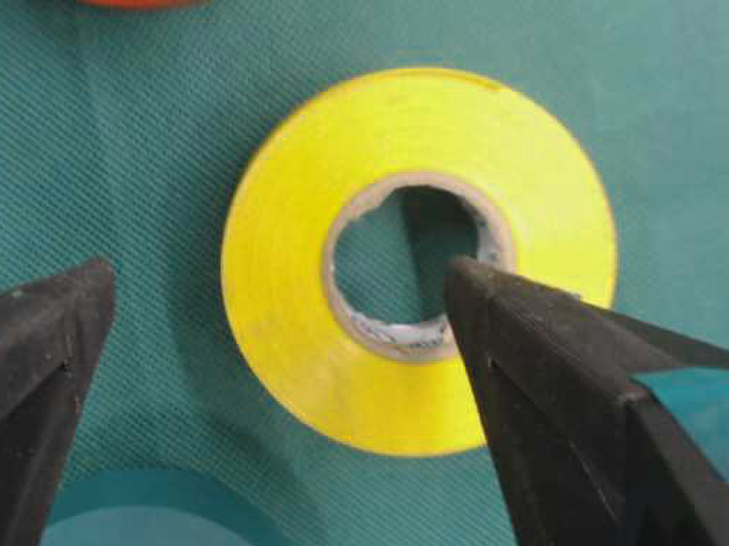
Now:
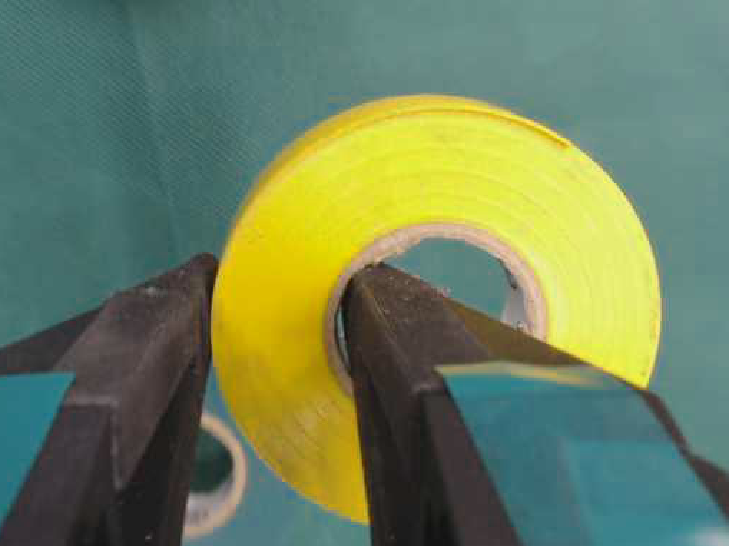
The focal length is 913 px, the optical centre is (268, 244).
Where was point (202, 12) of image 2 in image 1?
[179, 64]
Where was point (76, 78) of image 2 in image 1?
[18, 147]
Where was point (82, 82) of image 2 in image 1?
[26, 152]
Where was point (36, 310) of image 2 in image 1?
out of view
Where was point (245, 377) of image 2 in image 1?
moved
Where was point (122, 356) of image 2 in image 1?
on the gripper
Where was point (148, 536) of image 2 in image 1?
on the gripper
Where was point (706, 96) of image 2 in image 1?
out of view
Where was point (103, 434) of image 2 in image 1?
on the gripper
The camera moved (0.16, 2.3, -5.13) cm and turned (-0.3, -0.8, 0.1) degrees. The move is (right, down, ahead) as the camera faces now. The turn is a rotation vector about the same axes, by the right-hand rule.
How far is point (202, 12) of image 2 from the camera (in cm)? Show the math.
Same point in image 1: (179, 64)
Lens distortion: small
Without the rotation = (179, 64) rotated by (0.3, 0.8, -0.1) degrees = (191, 59)
Shift in y = 59 - 12 = 47 px
Pixels from centre = 59 - 244 = -185 px
Depth = (focal length × move down - pixels from centre × move ahead) / shift = (913 × 2.3 - (-185) × (-5.13)) / 47 = (2099.9 - 949.05) / 47 = 1150.85 / 47 = 24.5 cm
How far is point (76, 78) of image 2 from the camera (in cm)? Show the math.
Same point in image 1: (18, 147)
Lens distortion: small
Without the rotation = (18, 147) rotated by (0.3, 0.8, -0.1) degrees = (31, 143)
Shift in y = 143 - 78 = 65 px
Pixels from centre = 143 - 244 = -101 px
Depth = (focal length × move down - pixels from centre × move ahead) / shift = (913 × 2.3 - (-101) × (-5.13)) / 65 = (2099.9 - 518.13) / 65 = 1581.77 / 65 = 24.3 cm
